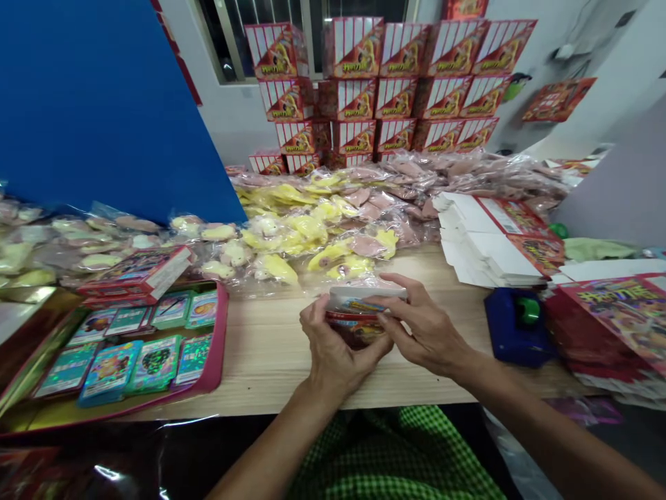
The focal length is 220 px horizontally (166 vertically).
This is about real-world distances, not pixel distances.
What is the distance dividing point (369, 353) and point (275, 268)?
30.9cm

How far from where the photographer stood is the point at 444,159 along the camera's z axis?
0.75m

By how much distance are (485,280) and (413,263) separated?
178mm

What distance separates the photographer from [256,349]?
0.39 m

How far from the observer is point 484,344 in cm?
39.2

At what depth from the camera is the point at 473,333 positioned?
0.41 m

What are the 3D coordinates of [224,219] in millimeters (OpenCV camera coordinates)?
(-299, -114, 607)

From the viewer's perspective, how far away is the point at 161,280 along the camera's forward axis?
0.41 m

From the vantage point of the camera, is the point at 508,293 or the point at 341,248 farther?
the point at 341,248

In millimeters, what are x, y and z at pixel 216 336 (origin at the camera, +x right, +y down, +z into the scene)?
(-192, 189, 359)

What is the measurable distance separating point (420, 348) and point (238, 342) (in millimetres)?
329

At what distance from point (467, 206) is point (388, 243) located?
0.25 m

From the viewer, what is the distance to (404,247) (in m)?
0.61

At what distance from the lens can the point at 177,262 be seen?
0.45 meters

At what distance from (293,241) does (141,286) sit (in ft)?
0.98

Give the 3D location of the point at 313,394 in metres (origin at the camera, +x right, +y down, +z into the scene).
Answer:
(-0.022, 0.219, 0.248)

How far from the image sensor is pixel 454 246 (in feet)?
1.62

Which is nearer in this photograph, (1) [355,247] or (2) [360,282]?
(2) [360,282]

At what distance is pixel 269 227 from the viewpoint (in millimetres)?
520

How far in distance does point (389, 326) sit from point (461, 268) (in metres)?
0.29
